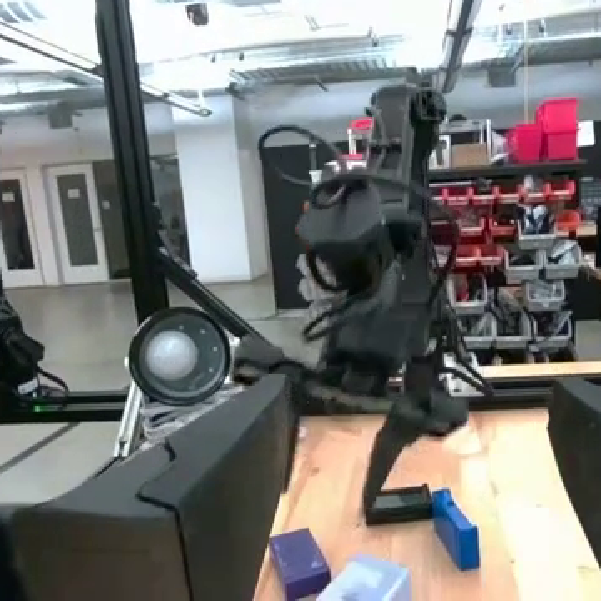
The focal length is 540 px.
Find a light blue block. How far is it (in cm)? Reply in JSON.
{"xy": [386, 575], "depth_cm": 36.8}
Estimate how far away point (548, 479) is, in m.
0.527
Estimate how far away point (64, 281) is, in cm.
520.1
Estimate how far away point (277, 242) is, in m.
4.909
